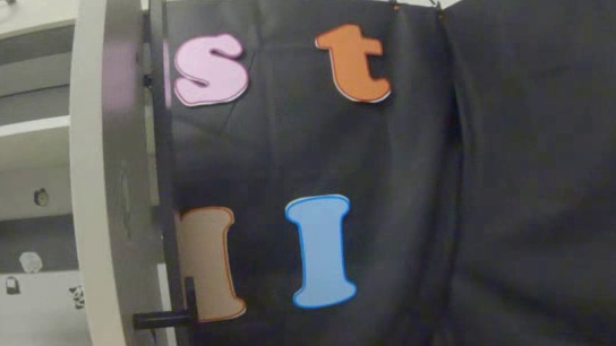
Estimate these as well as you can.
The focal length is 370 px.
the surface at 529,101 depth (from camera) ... 72.8 cm.
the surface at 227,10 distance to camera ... 98.1 cm.
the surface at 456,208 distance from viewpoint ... 90.9 cm.
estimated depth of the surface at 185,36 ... 95.0 cm.
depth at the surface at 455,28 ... 94.5 cm.
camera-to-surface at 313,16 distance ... 98.8 cm.
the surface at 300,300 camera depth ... 84.2 cm.
